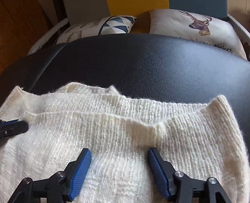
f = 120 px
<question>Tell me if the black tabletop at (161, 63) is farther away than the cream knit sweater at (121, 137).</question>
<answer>Yes</answer>
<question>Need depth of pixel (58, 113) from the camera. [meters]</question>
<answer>0.134 m</answer>
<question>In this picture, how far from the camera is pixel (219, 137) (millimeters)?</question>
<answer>84 mm</answer>
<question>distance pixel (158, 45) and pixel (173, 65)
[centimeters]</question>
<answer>6.9 cm</answer>
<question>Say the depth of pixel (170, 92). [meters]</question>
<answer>0.162 m</answer>
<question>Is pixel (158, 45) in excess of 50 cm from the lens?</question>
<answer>No</answer>
